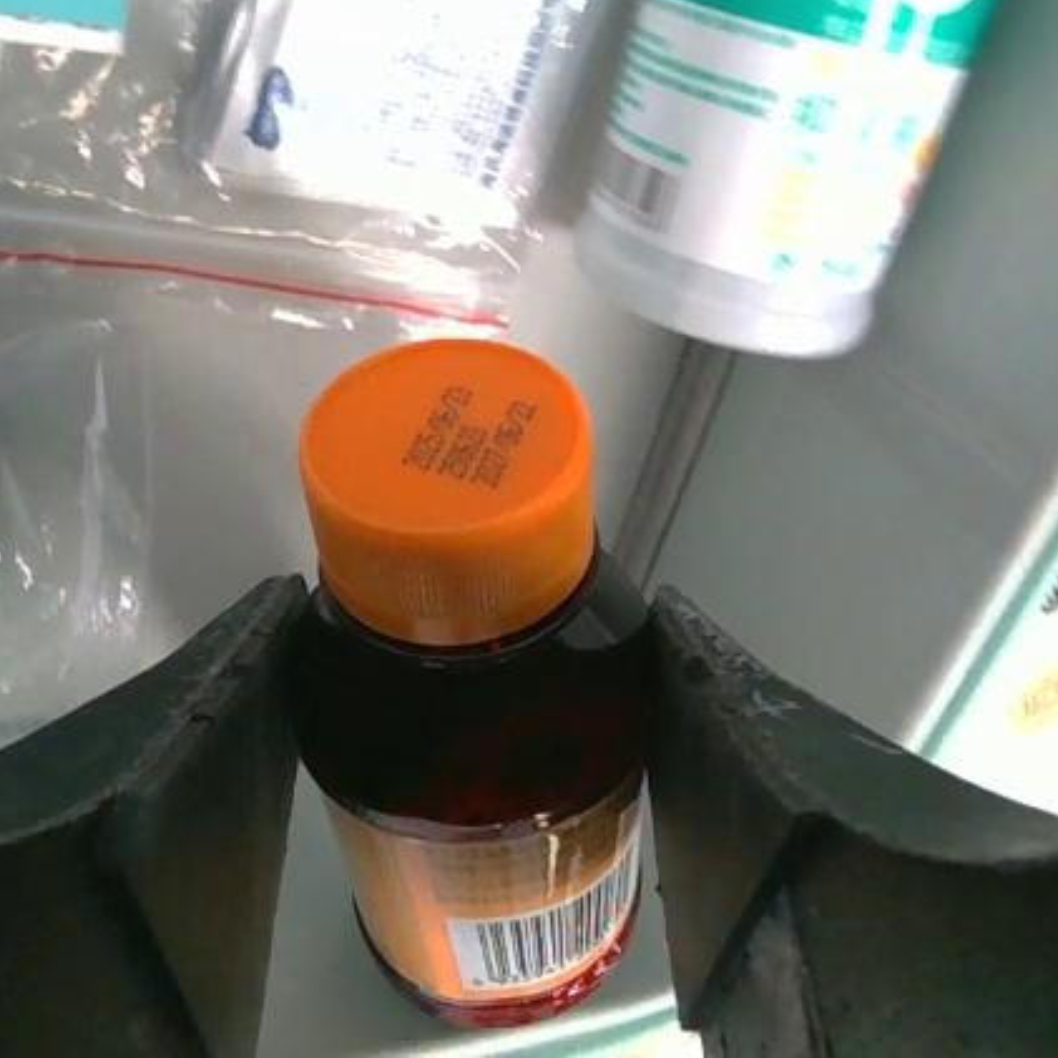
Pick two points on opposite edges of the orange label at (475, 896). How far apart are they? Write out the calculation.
Real size ≈ 3.7 cm
Edge pixels: (357, 905), (636, 885)
Apparent size = √((636 - 357)² + (905 - 885)²) = 280 px
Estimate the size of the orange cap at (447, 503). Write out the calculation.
Real size ≈ 3.1 cm
Edge pixels: (447, 340), (447, 644)
Apparent size = 644 - 340 = 304 px
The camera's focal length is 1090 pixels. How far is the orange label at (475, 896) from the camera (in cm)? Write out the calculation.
Distance from the camera = focal length · real size / apparent size = 1090 · 3.7 / 280 = 14.4 cm
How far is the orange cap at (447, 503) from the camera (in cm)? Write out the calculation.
Distance from the camera = focal length · real size / apparent size = 1090 · 3.1 / 304 = 11.1 cm
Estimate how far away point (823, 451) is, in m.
0.175
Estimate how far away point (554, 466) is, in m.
0.101
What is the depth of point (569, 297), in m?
0.183
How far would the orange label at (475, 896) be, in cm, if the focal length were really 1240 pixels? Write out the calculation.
Distance from the camera = focal length · real size / apparent size = 1240 · 3.7 / 280 = 16.4 cm
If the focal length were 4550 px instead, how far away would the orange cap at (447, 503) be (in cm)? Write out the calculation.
Distance from the camera = focal length · real size / apparent size = 4550 · 3.1 / 304 = 46.4 cm
